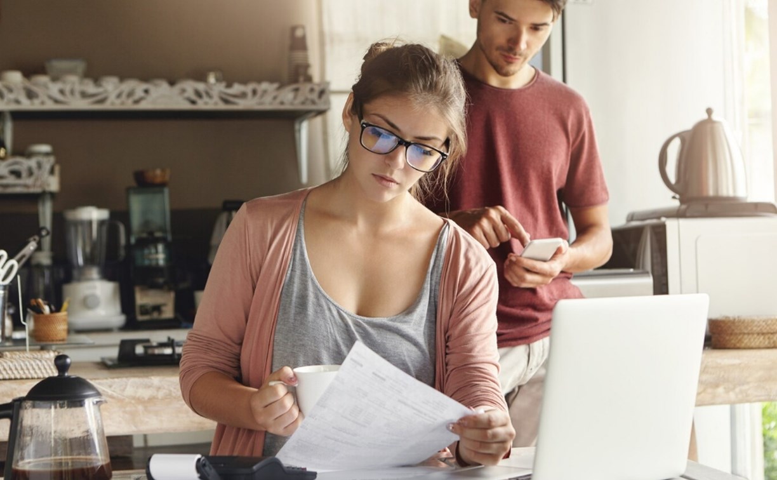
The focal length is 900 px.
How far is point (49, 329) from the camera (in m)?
2.215
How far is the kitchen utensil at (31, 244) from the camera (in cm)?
235.2
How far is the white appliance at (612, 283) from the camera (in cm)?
236.9
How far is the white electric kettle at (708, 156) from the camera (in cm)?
253.9
